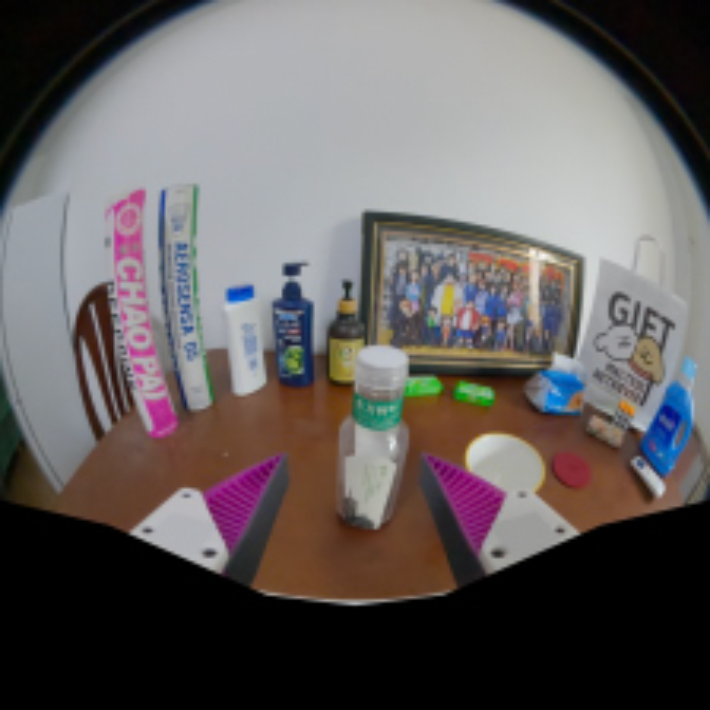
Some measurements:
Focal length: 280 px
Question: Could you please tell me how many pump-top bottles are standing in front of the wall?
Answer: Two pump-top bottles

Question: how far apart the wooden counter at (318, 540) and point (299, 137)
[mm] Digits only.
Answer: 747

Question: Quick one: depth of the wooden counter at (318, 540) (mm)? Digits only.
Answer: 246

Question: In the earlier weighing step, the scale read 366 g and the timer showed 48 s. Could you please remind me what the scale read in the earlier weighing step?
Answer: 366 g

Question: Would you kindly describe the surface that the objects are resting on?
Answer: The objects are resting on a brown table.

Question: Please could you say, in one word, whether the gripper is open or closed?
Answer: Open

